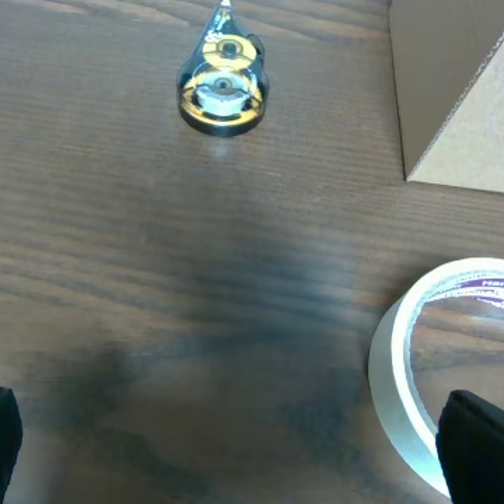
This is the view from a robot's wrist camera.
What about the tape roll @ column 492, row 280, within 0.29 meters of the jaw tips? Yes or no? Yes
